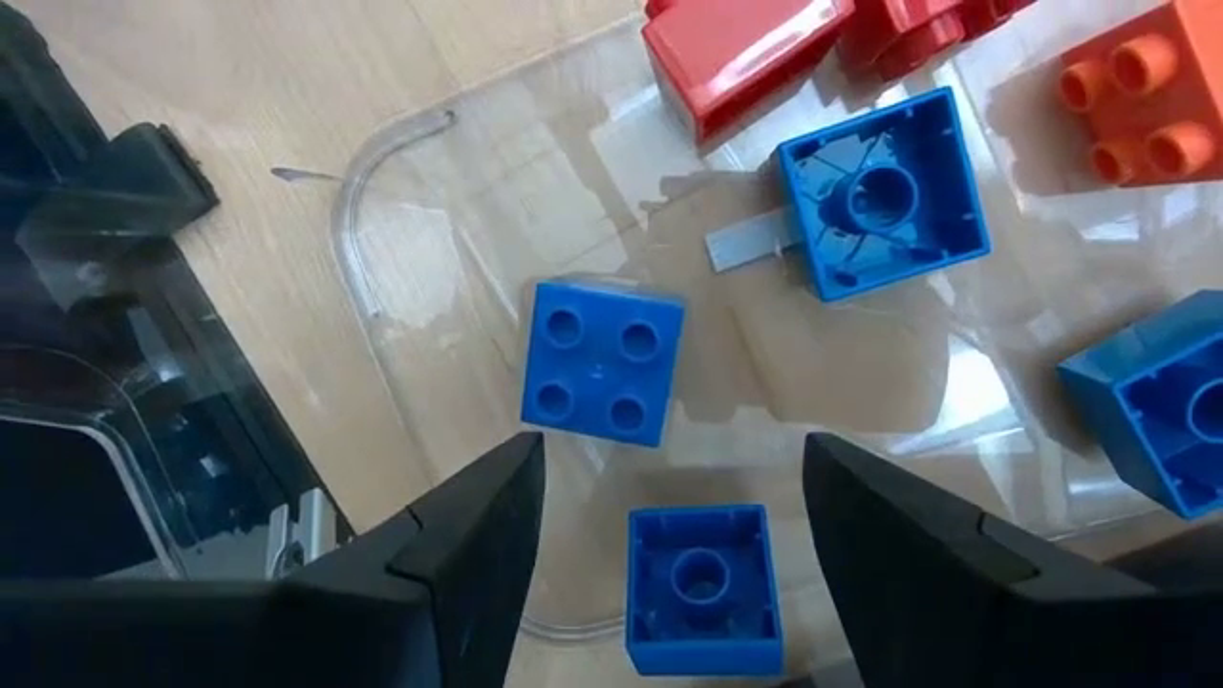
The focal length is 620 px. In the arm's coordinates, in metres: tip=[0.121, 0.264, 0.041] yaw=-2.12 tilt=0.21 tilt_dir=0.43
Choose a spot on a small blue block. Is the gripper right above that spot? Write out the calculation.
Small blue block: at (702, 622)
Going straight down, the gripper lands at: (691, 378)
Error right in the picture ≈ 0.006 m
Error up in the picture ≈ -0.040 m
Picture right, in the arm's axes = (cos(yaw), sin(yaw)) = (cos(-2.12), sin(-2.12)) = (-0.522, -0.853)
Picture up, in the arm's axes = (-sin(yaw), cos(yaw)) = (0.853, -0.522)
Move = error right * picture right + error up * picture up = 0.006 * (-0.522, -0.853) + (-0.040) * (0.853, -0.522) = (-0.037, 0.016) m
Target = tip + move = (0.121, 0.264) + (-0.037, 0.016) = (0.084, 0.280) m
Length of the move = sqrt((-0.037)^2 + 0.016^2) = 0.040 m
Lined up (within 0.02 m)? 0.040 >= 0.02, so no
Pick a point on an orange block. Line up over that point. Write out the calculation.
Orange block: at (1139, 83)
Going straight down, the gripper lands at: (691, 378)
Error right in the picture ≈ 0.075 m
Error up in the picture ≈ 0.063 m
Picture right, in the arm's axes = (cos(yaw), sin(yaw)) = (cos(-2.12), sin(-2.12)) = (-0.522, -0.853)
Picture up, in the arm's axes = (-sin(yaw), cos(yaw)) = (0.853, -0.522)
Move = error right * picture right + error up * picture up = 0.075 * (-0.522, -0.853) + 0.063 * (0.853, -0.522) = (0.015, -0.097) m
Target = tip + move = (0.121, 0.264) + (0.015, -0.097) = (0.136, 0.167) m
Length of the move = sqrt(0.015^2 + (-0.097)^2) = 0.098 m
Lined up before moving (within 0.02 m)? 0.098 >= 0.02, so no
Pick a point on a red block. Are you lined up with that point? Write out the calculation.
Red block: at (732, 46)
Going straight down, the gripper lands at: (691, 378)
Error right in the picture ≈ 0.007 m
Error up in the picture ≈ 0.069 m
Picture right, in the arm's axes = (cos(yaw), sin(yaw)) = (cos(-2.12), sin(-2.12)) = (-0.522, -0.853)
Picture up, in the arm's axes = (-sin(yaw), cos(yaw)) = (0.853, -0.522)
Move = error right * picture right + error up * picture up = 0.007 * (-0.522, -0.853) + 0.069 * (0.853, -0.522) = (0.055, -0.042) m
Target = tip + move = (0.121, 0.264) + (0.055, -0.042) = (0.176, 0.222) m
Length of the move = sqrt(0.055^2 + (-0.042)^2) = 0.069 m
Lined up (within 0.02 m)? 0.069 >= 0.02, so no
